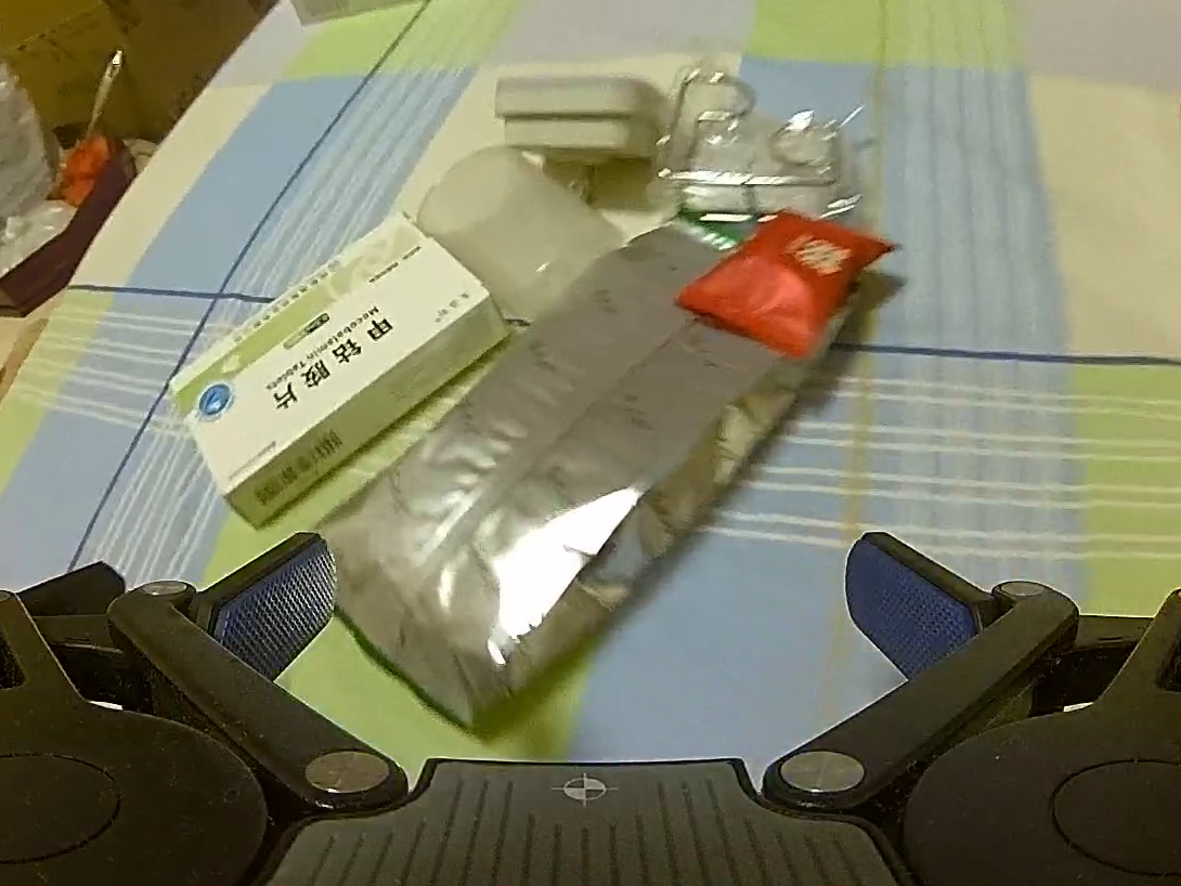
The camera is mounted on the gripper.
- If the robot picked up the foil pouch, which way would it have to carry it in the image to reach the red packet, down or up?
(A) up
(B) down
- (A)
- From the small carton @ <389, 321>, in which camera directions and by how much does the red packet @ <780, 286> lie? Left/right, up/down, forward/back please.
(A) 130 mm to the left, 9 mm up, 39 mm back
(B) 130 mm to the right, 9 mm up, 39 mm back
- (B)
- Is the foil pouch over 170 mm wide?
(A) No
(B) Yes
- (A)
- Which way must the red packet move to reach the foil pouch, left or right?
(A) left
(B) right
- (A)
